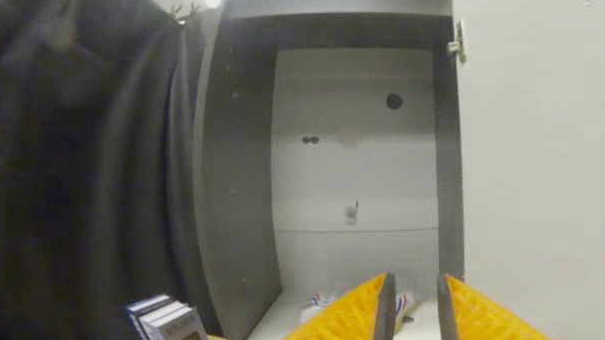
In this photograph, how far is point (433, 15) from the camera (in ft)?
1.301

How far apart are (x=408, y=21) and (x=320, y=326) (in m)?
0.484

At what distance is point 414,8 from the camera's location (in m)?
0.400

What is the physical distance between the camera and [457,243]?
0.479 m

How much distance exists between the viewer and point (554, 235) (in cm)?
18.1

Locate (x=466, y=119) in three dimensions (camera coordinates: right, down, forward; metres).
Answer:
(0.193, -0.070, 0.352)

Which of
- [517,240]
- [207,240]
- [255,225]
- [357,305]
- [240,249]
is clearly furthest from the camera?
[255,225]

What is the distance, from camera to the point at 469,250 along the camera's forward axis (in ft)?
1.200

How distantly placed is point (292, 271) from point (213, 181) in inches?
13.85

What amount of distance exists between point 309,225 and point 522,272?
0.483 m

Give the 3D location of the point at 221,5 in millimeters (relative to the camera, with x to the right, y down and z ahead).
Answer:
(-143, -261, 423)

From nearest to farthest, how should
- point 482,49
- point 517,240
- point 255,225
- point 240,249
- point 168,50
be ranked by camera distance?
point 517,240
point 482,49
point 240,249
point 255,225
point 168,50

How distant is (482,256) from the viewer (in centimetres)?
32.3

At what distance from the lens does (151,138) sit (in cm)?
96.0

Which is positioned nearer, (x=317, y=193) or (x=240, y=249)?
(x=240, y=249)

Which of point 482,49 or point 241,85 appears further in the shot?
point 241,85

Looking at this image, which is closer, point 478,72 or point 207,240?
point 478,72

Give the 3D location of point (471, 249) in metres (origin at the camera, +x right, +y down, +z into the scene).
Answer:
(0.199, 0.118, 0.356)

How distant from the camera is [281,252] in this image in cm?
69.2

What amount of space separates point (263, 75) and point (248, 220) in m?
0.309

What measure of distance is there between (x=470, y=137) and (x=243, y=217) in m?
0.373

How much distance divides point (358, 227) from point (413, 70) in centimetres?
39.7

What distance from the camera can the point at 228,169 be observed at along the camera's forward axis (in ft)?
1.596
